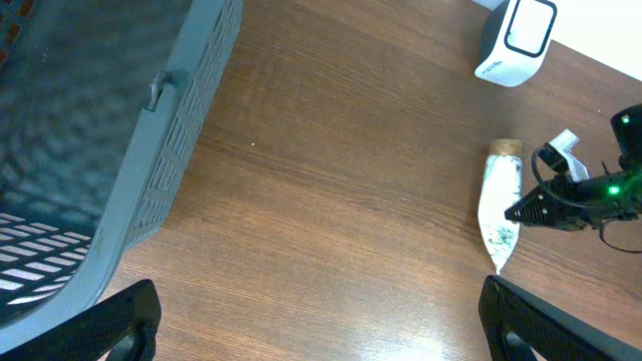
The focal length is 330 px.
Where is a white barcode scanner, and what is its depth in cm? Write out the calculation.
Pixel: (516, 35)
Edge pixels: (482, 32), (546, 48)
Size in pixels = √((546 - 482)² + (48 - 32)²) = 66 px
Real size ≈ 10.4 cm
Depth = focal length · real size / size in pixels = 330 · 10.4 / 66 = 52.0 cm
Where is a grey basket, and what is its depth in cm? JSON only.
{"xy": [98, 130], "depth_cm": 43.1}
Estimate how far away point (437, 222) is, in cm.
52.3
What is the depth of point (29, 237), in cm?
34.4
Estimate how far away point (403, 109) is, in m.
0.537
